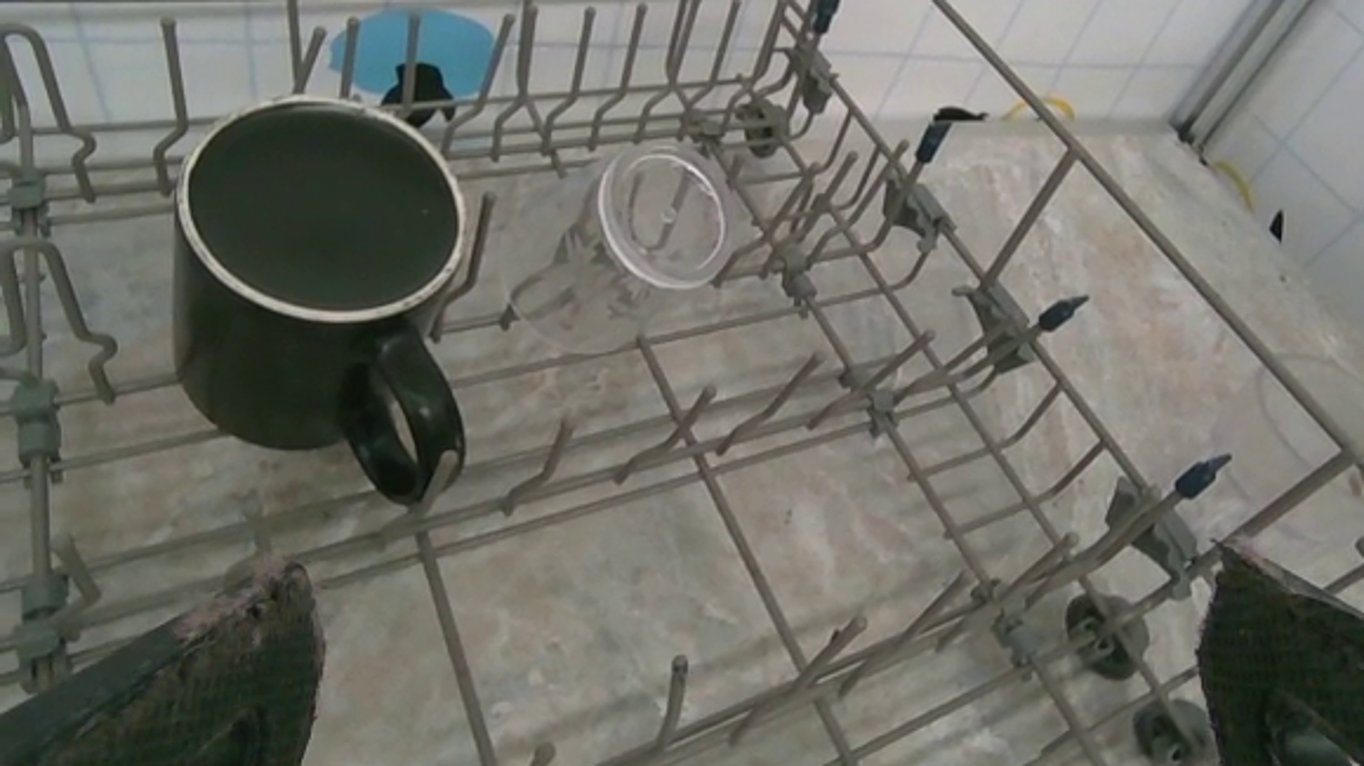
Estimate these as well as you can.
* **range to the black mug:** 27 cm
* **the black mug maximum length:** 12 cm
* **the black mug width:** 8 cm
